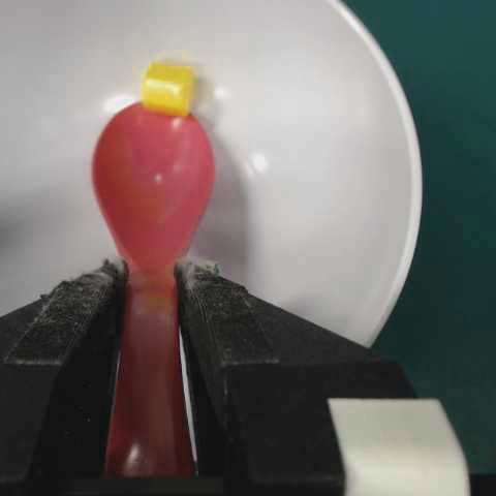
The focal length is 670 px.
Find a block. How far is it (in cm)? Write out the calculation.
Location: (167, 87)
Endpoints: (163, 113), (175, 63)
Size in the image = sqrt((175 - 163)^2 + (113 - 63)^2) = 51 px
Real size ≈ 1.6 cm
Depth = focal length * real size / size in the image = 670 * 1.6 / 51 = 21.0 cm
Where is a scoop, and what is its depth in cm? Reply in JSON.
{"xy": [153, 197], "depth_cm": 19.1}
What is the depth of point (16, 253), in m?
0.22
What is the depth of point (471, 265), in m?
0.23
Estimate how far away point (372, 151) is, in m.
0.18
